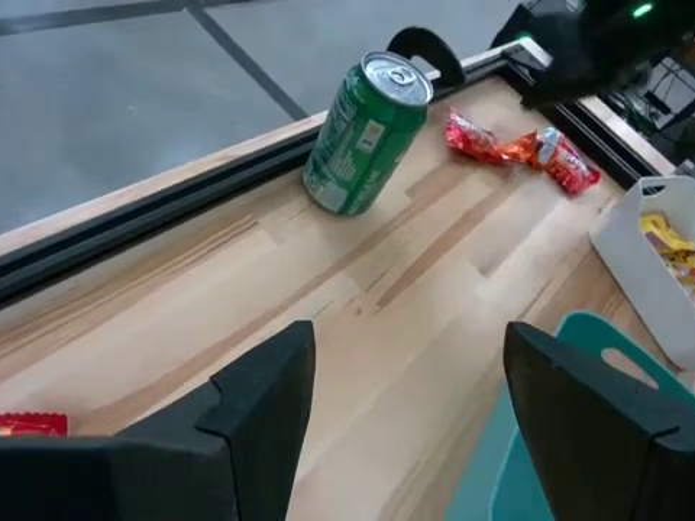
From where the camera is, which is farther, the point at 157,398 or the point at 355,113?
the point at 355,113

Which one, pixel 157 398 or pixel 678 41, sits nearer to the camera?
pixel 157 398

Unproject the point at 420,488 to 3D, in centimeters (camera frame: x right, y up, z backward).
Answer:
(4.7, -14.7, -29.7)

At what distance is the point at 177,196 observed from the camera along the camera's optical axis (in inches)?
13.06

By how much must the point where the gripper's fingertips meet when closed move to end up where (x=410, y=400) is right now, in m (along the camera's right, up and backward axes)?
(0.029, -0.079, -0.221)

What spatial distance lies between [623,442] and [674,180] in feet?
1.901

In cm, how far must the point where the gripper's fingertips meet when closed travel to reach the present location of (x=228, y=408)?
5.4

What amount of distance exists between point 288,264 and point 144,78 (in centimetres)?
154.2

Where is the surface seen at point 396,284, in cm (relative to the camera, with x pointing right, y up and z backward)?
(4.0, -2.0, -38.2)

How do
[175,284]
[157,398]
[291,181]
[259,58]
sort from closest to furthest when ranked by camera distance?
1. [157,398]
2. [175,284]
3. [291,181]
4. [259,58]

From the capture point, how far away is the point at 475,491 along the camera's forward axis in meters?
0.255

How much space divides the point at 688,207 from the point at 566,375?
1.947 feet

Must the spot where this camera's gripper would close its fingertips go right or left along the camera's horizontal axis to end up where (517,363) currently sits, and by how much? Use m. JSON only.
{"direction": "right", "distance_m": 0.020}

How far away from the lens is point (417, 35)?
54.7 cm

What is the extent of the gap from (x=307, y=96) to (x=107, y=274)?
68.51 inches

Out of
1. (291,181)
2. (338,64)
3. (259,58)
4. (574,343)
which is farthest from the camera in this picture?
(338,64)

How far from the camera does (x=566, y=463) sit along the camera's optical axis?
0.078m

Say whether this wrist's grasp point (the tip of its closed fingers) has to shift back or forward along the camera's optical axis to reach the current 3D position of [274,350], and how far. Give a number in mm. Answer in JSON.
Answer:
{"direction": "back", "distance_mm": 22}

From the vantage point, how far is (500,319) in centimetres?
40.4

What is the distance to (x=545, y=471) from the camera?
8.5 cm

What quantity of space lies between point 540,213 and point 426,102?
260 mm

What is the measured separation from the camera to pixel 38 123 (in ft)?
4.480

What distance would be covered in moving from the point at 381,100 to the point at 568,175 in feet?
1.164

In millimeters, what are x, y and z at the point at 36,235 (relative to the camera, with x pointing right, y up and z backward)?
(-182, 15, -283)

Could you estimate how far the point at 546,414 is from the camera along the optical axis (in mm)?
84

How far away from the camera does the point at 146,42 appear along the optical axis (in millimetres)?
1715

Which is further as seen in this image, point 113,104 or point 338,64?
point 338,64
